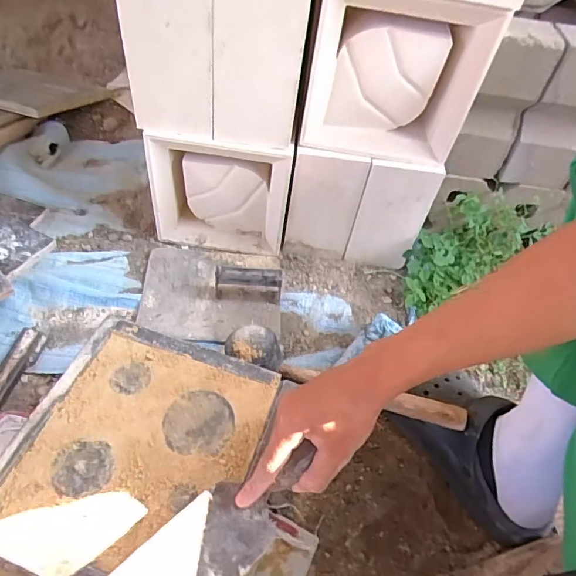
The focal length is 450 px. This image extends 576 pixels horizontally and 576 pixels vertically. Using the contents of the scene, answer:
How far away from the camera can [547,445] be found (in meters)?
0.462

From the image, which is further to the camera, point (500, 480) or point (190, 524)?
point (500, 480)

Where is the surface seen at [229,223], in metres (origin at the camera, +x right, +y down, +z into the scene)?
(-0.094, -0.104, 0.719)

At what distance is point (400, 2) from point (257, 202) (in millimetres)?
322

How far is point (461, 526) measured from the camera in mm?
534

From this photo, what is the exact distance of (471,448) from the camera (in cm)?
51.3

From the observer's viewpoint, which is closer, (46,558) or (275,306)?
(46,558)

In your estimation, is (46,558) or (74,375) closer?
(46,558)

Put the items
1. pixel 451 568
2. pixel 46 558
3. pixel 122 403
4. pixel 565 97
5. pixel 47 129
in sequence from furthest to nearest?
pixel 47 129 > pixel 565 97 > pixel 451 568 > pixel 122 403 > pixel 46 558

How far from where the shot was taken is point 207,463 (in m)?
0.426

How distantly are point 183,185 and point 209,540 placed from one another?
0.480 m

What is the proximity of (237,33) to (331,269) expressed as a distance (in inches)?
14.76

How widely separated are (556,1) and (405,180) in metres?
0.303

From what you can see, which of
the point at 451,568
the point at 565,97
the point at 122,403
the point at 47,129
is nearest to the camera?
the point at 122,403

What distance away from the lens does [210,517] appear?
378 millimetres

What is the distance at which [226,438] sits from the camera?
444 mm

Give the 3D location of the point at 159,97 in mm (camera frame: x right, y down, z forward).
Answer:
(-153, -228, 537)

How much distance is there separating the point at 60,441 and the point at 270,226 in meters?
0.423

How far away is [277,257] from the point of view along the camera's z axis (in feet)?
2.437

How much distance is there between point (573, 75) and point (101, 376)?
2.203 feet

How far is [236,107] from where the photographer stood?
0.559 m

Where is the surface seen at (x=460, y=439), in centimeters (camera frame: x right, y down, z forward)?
(20.0, 17.6, 52.1)

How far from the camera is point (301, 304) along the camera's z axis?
0.690 m
